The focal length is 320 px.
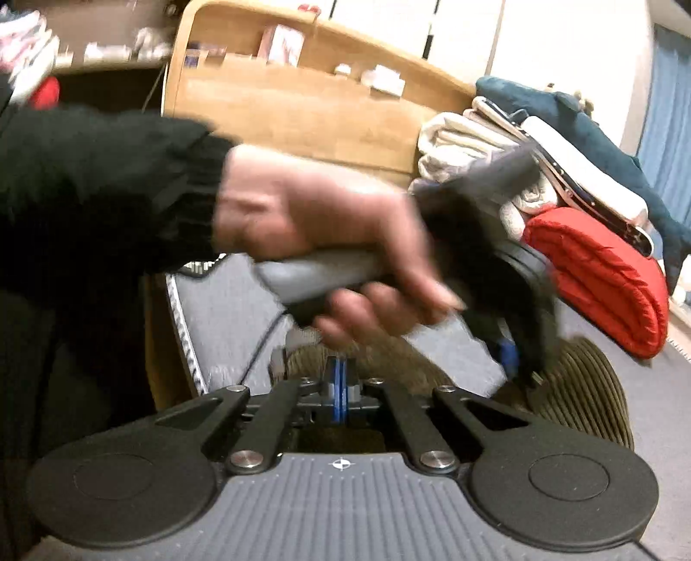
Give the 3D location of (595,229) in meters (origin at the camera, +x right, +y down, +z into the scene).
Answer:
(0.769, -0.189, 0.755)

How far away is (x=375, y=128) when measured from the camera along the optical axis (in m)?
1.173

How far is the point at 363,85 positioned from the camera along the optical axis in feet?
3.543

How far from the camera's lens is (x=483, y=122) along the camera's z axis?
1.070 meters

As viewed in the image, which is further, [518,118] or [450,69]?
[450,69]

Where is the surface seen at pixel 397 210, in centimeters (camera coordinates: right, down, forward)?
(2.6, -3.9, 15.4)

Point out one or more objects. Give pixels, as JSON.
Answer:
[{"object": "black sleeve", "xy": [103, 190]}]

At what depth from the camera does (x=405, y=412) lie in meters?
0.077

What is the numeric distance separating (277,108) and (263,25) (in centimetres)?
33.9

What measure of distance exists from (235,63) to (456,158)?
897 millimetres

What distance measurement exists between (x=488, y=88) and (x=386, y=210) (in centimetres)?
151.8

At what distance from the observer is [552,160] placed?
0.888 m

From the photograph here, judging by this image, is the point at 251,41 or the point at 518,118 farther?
the point at 518,118

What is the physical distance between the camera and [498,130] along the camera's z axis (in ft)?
3.372

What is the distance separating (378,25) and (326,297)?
155.7 cm

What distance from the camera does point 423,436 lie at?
65mm

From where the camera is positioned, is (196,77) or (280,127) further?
(280,127)

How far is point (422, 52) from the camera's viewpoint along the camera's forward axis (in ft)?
4.096
